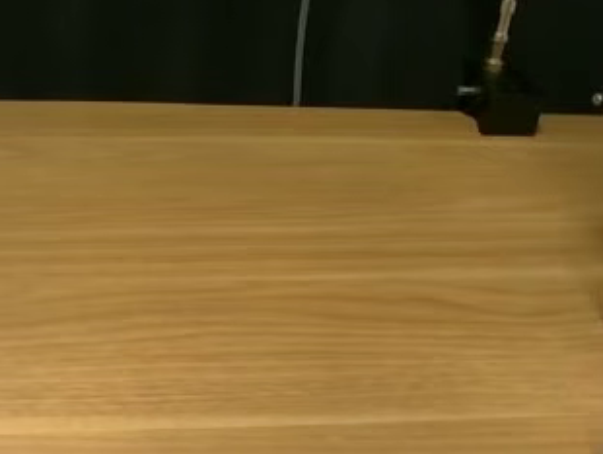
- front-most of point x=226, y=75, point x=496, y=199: point x=496, y=199
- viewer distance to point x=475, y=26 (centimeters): 69.1
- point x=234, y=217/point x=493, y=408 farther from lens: point x=234, y=217
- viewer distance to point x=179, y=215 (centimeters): 45.6
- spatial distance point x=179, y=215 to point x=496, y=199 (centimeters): 20.9
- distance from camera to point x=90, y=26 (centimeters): 63.7
